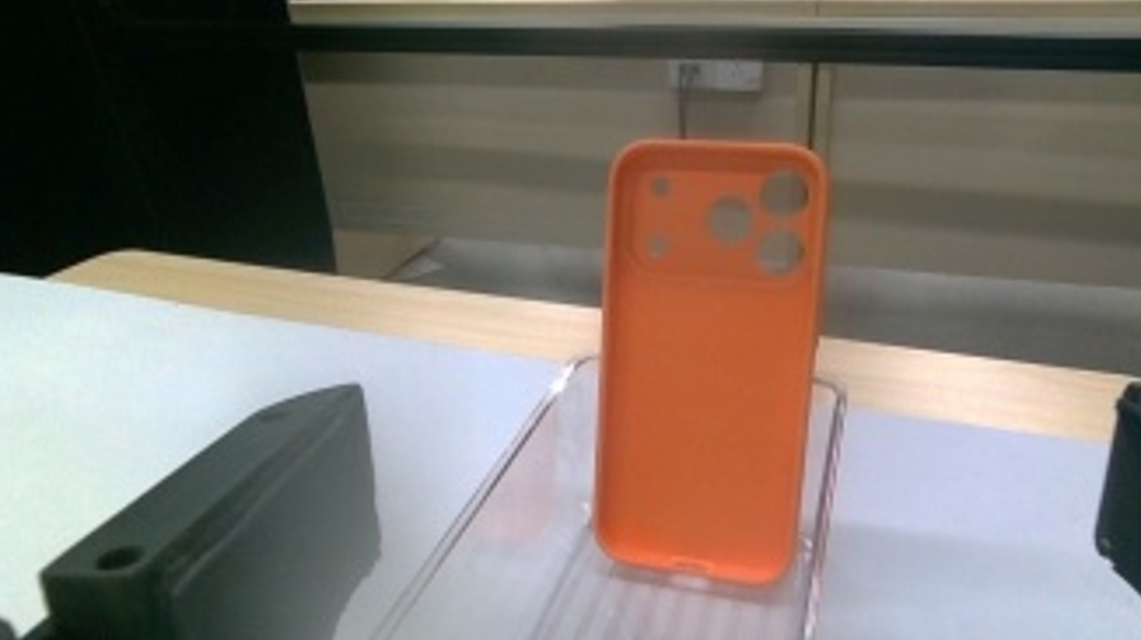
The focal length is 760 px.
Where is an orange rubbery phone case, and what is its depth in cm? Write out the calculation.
Location: (715, 204)
Endpoints: (699, 573), (720, 143)
Apparent span = sqrt((720 - 699)^2 + (573 - 143)^2) = 431 px
True span: about 15.4 cm
Depth = focal length * true span / apparent span = 760 * 15.4 / 431 = 27.2 cm
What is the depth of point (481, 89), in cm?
149.2
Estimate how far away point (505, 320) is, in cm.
50.8
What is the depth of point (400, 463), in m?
0.349
